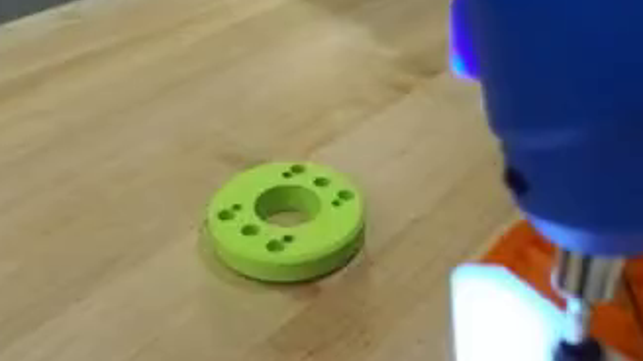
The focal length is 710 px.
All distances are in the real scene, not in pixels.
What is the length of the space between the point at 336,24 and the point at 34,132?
268mm

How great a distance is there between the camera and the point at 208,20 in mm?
647

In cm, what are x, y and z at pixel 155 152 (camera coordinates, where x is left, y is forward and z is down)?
(10.8, 49.2, -1.9)

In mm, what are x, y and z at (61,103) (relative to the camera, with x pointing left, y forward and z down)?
(183, 541, -55)

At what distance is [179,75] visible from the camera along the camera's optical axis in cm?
57.2

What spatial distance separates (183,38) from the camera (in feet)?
2.045

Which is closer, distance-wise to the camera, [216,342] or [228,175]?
[216,342]

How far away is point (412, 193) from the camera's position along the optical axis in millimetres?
455

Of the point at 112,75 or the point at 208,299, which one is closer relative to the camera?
the point at 208,299

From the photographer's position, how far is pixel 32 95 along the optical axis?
0.548 metres

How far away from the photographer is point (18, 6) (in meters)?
1.519

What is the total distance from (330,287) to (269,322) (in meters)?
0.039

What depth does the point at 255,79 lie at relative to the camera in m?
0.568

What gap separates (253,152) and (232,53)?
0.465 ft

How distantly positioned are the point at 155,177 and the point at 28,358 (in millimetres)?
144

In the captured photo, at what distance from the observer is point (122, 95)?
54.9cm

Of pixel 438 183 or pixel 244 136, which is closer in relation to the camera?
pixel 438 183
